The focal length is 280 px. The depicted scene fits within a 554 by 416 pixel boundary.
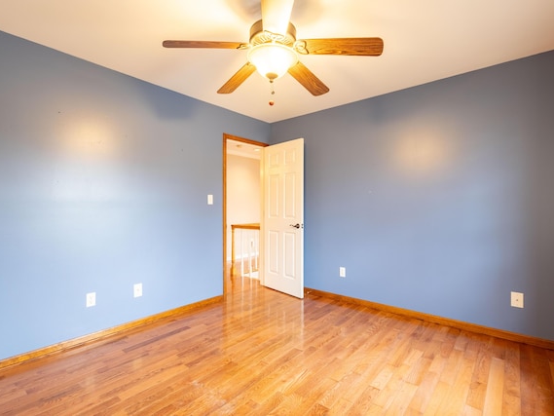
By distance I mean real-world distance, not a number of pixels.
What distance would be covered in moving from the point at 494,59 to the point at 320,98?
1.60 metres

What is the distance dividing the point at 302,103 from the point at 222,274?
2353 mm

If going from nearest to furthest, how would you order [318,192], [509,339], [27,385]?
[27,385] < [509,339] < [318,192]

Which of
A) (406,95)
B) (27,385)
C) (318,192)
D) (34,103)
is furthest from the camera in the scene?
(318,192)

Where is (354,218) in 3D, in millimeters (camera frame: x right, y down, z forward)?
(945, 130, 3447)

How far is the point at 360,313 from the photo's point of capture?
315 cm

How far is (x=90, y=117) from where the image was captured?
7.95 ft

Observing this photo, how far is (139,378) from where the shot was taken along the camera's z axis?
190 cm

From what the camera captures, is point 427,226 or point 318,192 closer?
point 427,226

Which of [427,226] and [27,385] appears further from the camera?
[427,226]

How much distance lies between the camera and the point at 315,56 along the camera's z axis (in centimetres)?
233

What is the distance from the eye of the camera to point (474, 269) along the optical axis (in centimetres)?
269

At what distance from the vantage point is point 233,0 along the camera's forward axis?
5.52 ft

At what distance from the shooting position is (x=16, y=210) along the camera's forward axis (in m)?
2.05

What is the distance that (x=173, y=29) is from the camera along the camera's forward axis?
6.50 feet

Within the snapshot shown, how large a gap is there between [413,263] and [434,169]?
3.31 ft

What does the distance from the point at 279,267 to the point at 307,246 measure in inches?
18.7

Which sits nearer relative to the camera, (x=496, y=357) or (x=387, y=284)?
(x=496, y=357)

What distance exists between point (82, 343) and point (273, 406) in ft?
5.86

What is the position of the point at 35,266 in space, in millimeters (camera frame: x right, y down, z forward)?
(-1890, 456, 2132)

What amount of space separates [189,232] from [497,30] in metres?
3.24

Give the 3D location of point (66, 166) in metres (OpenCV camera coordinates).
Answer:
(-1.76, -0.35, 2.29)

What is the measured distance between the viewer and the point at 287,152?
381 cm
